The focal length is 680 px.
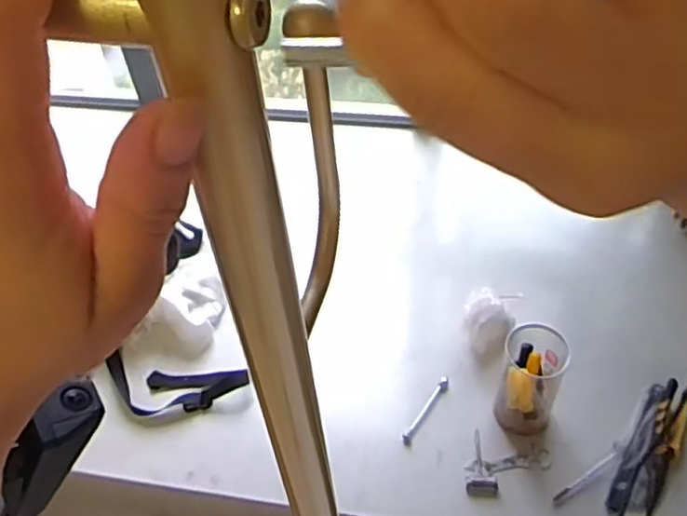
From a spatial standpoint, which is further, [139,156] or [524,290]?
[524,290]

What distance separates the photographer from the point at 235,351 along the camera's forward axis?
1.186 metres

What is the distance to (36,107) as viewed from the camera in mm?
138

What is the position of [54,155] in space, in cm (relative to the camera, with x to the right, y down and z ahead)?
(-6.2, -2.2, 14.7)

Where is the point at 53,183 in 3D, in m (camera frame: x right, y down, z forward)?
(-0.062, -0.016, 0.146)

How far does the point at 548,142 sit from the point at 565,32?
0.020 meters

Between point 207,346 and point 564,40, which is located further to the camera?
point 207,346

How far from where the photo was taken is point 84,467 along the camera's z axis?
3.366 ft

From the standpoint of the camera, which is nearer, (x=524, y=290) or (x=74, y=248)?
(x=74, y=248)

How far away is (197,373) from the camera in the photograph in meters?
1.157

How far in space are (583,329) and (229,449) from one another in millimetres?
665

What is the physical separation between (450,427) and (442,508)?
0.132 metres

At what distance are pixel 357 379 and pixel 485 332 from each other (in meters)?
0.228

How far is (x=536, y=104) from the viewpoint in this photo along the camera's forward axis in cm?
11.9

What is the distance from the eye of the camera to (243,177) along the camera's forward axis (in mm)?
165

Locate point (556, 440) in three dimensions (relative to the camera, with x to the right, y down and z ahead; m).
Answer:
(0.342, 0.293, 1.099)

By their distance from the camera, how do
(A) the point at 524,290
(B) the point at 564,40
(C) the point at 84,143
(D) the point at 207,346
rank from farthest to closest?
1. (A) the point at 524,290
2. (D) the point at 207,346
3. (C) the point at 84,143
4. (B) the point at 564,40

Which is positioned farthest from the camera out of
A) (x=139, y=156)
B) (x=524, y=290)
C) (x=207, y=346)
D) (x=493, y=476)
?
(x=524, y=290)

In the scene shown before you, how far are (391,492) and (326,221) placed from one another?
2.759ft

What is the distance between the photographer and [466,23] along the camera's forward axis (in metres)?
0.114

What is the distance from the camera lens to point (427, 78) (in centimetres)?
12.1

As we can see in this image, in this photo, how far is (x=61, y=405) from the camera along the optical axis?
26.7cm
